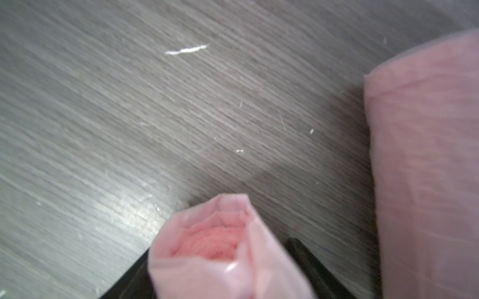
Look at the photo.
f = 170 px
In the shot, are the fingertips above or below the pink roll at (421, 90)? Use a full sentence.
In the shot, the fingertips are below the pink roll at (421, 90).
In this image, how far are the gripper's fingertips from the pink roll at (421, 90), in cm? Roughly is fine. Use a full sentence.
The distance from the fingertips to the pink roll at (421, 90) is 11 cm.
